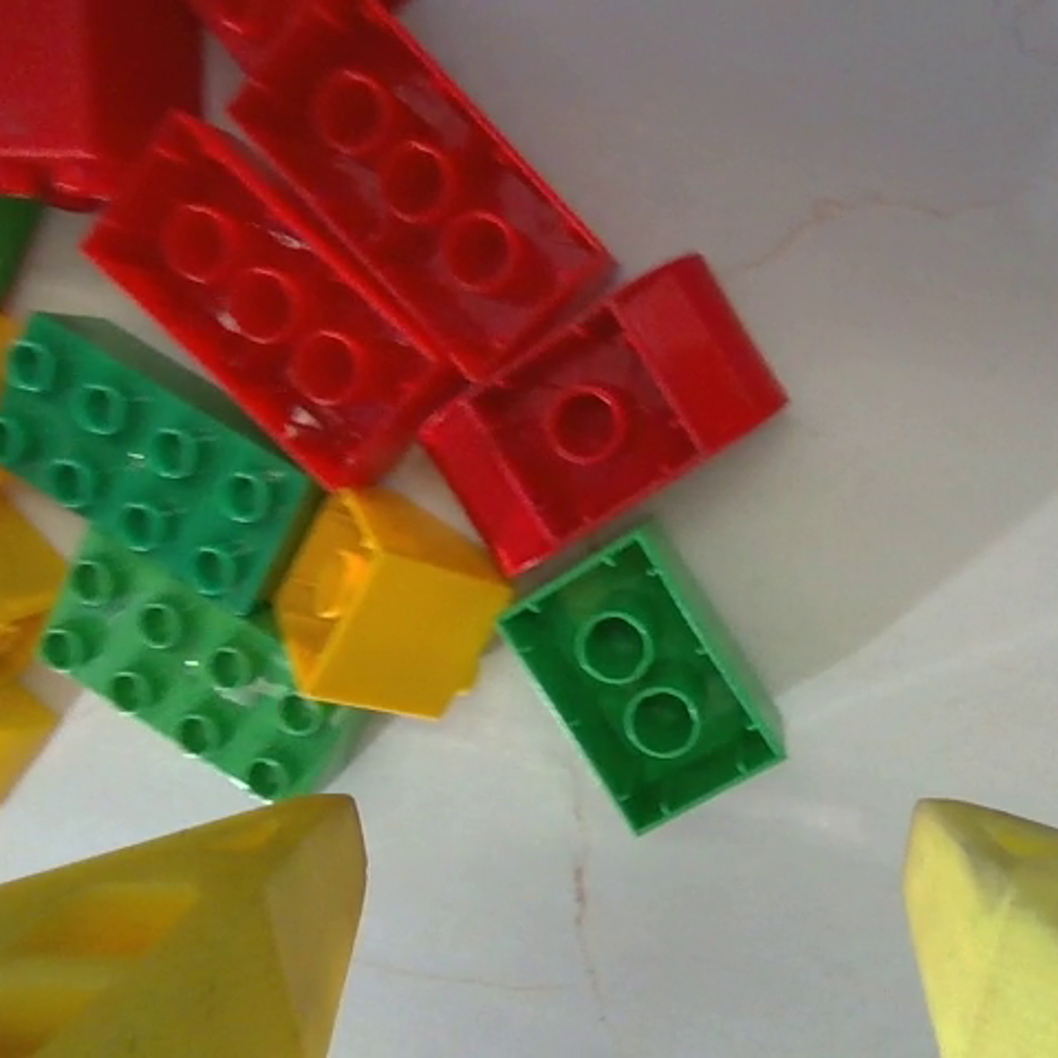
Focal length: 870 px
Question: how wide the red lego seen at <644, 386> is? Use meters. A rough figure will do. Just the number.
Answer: 0.03

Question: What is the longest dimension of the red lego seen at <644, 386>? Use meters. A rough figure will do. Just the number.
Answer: 0.06

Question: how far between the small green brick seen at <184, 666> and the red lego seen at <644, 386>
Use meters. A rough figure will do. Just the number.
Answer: 0.10

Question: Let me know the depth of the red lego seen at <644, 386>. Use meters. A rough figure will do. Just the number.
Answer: 0.15

